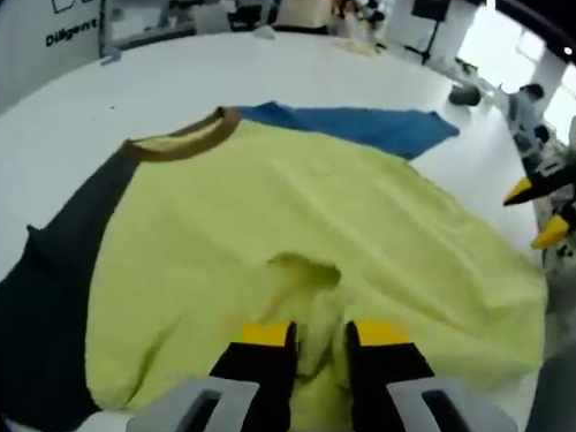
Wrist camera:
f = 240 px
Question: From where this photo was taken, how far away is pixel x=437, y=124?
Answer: Roughly 40.0 cm.

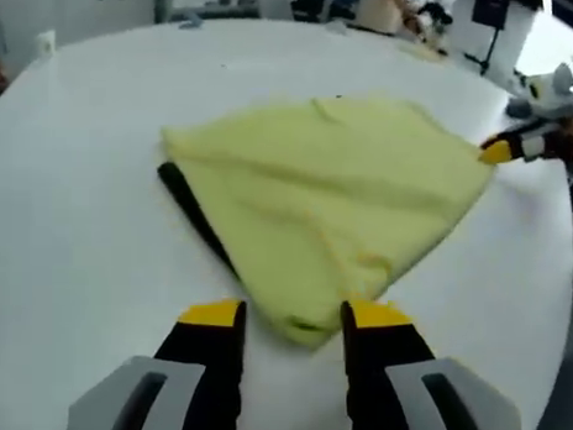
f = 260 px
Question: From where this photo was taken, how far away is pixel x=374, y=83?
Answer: Roughly 44.1 cm.

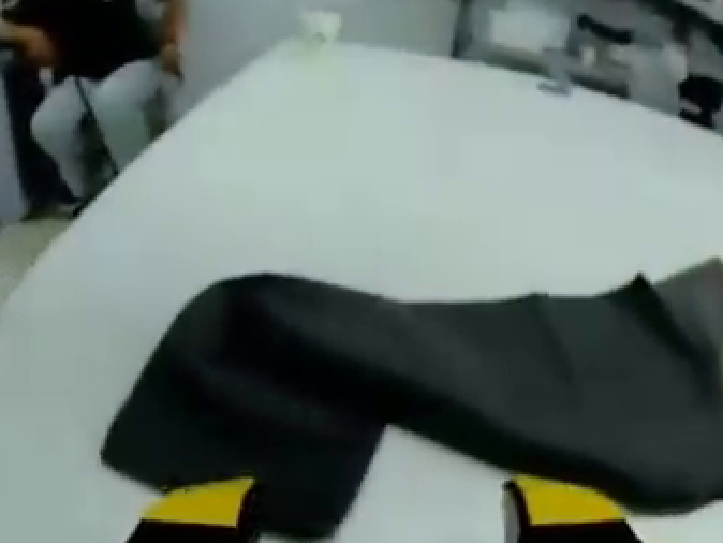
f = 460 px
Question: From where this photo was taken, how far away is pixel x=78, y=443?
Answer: Roughly 14.3 cm.

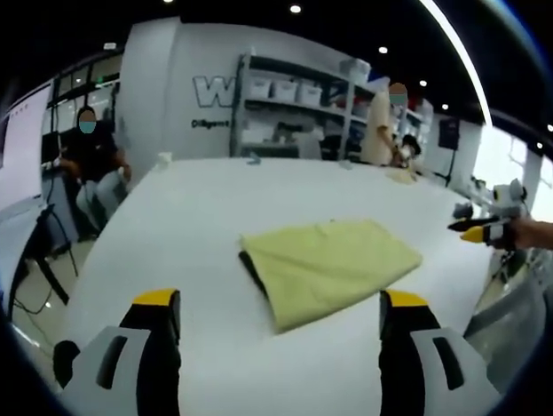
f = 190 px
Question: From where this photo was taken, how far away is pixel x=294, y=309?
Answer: Roughly 23.2 cm.

